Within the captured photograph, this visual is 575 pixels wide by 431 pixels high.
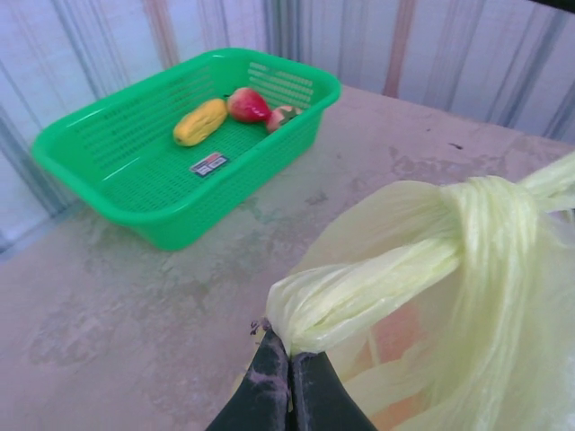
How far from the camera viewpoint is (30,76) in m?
0.413

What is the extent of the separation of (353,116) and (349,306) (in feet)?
1.902

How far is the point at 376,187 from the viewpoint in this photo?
49.0 centimetres

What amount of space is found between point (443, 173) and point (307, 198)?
0.204 meters

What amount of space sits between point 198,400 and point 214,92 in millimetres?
492

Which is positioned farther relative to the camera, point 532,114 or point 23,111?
point 532,114

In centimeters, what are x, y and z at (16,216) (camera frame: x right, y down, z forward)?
(-35.3, 0.5, 45.8)

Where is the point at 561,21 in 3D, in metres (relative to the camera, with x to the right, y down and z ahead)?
(0.409, -0.283, 0.512)

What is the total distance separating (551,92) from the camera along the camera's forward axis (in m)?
0.571

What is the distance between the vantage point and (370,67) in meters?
0.714

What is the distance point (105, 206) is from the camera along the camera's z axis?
0.341 meters

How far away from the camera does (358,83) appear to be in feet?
2.461

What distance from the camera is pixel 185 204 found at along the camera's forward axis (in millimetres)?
340

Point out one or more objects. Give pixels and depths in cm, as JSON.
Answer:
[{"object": "yellow fruit", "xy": [199, 121], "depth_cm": 54.7}, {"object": "red fruit", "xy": [249, 105], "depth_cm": 57.6}]

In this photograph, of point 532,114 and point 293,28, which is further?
point 293,28

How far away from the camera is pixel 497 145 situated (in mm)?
547

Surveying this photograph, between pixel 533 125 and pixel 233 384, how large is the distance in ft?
2.133
